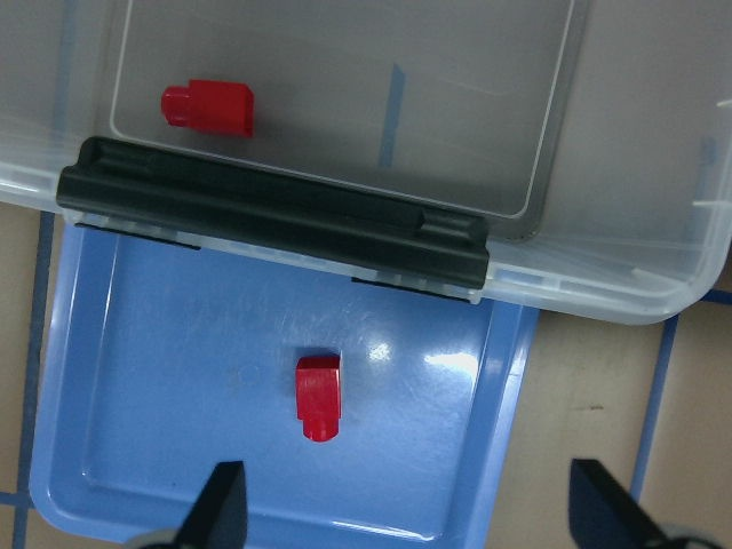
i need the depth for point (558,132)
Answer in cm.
39.2
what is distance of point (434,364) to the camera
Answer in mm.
405
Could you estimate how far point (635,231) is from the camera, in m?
0.280
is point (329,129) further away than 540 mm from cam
No
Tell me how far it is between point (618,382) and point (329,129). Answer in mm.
294
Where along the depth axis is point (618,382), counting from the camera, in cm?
41.2
